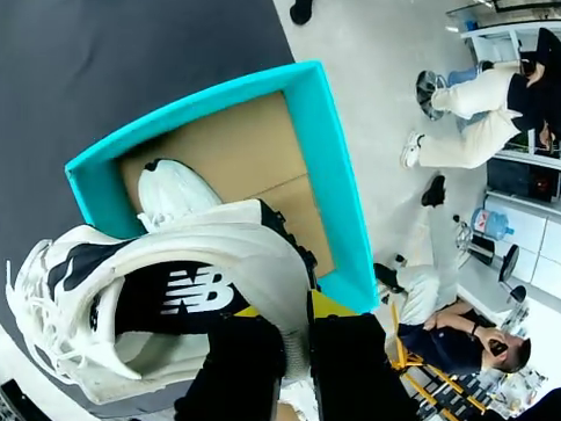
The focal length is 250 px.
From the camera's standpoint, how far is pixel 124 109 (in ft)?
0.949

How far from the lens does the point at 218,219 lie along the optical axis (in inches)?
5.75

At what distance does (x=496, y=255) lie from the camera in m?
1.473

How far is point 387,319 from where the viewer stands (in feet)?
5.917

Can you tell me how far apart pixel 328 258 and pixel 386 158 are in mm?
1155

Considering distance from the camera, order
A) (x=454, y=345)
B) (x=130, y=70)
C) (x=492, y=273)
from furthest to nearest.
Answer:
(x=492, y=273) > (x=454, y=345) > (x=130, y=70)

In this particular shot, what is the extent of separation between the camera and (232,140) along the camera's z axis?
0.352 m

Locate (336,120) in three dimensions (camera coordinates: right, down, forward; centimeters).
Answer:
(6.1, -10.0, 25.1)

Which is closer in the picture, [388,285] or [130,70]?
[130,70]

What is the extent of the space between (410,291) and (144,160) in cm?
130.3

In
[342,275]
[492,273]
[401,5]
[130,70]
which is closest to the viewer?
[130,70]

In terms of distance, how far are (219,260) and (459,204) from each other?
234.6cm

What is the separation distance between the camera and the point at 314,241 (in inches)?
17.37

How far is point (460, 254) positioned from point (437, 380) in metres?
1.477

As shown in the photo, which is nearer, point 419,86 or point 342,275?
point 342,275

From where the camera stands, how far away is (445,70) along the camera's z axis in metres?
1.375

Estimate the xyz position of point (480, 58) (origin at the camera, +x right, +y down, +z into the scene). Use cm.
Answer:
(178.2, -137.4, 130.5)

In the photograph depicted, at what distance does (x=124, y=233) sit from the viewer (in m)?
0.278

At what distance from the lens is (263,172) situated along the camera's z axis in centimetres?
37.8

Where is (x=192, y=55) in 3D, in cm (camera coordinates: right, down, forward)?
(-13.8, -23.2, 29.8)

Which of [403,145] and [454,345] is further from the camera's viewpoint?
[403,145]

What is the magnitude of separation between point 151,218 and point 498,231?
2647 millimetres

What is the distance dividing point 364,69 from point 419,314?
1428mm
